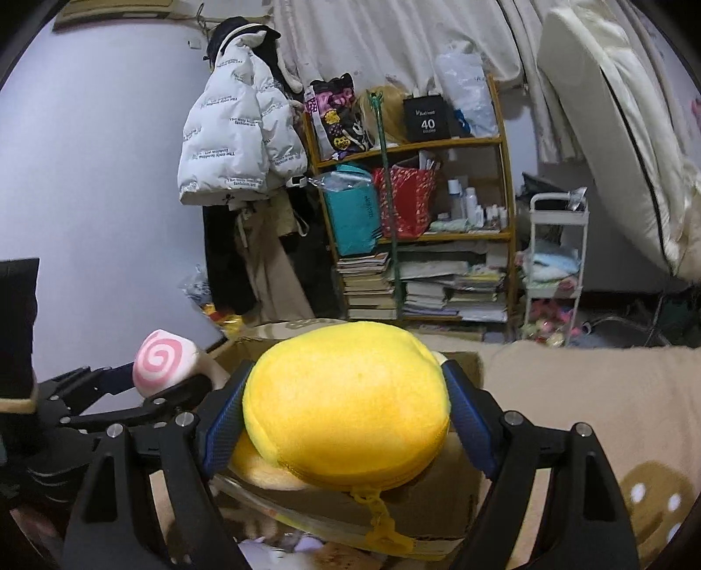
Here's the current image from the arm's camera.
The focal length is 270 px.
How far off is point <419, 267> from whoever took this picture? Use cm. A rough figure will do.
Point <419, 267> lies at roughly 100 centimeters from the camera.
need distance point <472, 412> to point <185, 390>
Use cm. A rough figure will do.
A string stretched from point <472, 412> to point <185, 390> would measure 15 centimeters.
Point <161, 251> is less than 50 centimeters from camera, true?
no
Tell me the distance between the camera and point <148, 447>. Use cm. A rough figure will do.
The distance from the camera to point <148, 447> comes out to 6 centimeters.
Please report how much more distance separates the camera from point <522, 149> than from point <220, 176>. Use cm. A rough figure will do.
Seen from the camera, point <522, 149> lies further off than point <220, 176> by about 16 centimeters.
